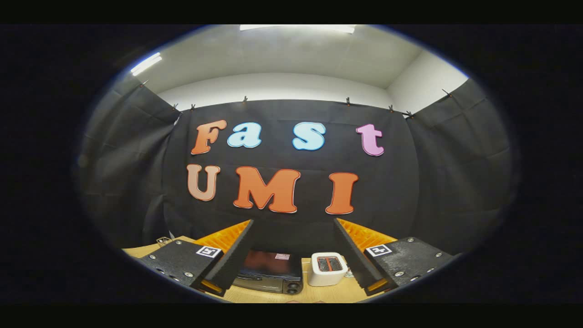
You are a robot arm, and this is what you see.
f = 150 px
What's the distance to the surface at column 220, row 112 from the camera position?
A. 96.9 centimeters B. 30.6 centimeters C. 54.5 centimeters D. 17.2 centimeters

A

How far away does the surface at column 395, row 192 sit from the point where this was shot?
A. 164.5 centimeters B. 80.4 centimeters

B

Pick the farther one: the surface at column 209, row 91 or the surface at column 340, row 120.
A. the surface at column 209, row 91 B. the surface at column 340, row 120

A

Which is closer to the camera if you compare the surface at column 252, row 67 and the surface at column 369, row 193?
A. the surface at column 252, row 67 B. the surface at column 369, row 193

B

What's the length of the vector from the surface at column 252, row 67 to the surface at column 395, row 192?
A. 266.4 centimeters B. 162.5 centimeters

A

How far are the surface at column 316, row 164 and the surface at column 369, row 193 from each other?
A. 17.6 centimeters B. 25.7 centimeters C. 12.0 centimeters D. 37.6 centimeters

D

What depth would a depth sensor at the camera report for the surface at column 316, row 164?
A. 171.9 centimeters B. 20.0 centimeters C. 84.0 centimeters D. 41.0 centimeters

C

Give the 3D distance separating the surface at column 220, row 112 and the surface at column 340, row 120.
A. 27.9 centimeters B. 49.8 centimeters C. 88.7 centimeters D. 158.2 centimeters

C

